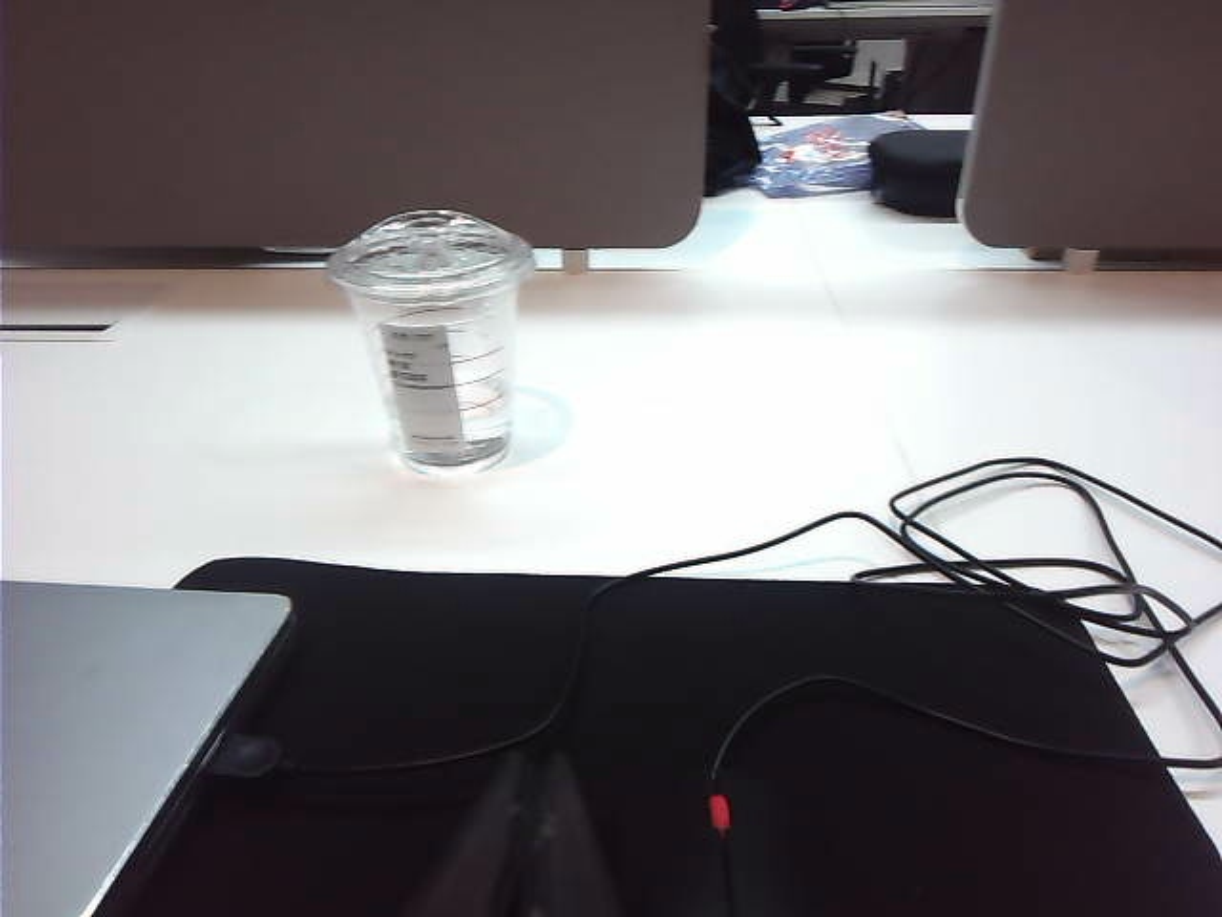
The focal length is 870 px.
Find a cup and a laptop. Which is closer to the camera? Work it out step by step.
Cup: at (430, 277), depth ≈ 38.3 cm
Laptop: at (125, 679), depth ≈ 28.6 cm
Comparison: 28.6 < 38.3
Answer: laptop
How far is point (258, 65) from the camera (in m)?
0.633
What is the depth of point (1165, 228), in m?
0.666
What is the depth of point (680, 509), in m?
0.412
